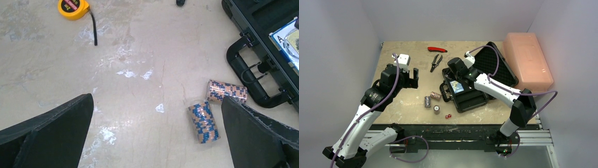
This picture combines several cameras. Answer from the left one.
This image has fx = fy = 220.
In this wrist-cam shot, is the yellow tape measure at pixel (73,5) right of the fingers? no
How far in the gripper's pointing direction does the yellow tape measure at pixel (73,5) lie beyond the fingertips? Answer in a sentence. Counting only the direction the gripper points, the yellow tape measure at pixel (73,5) is ahead of the jaw tips by 0.317 m.
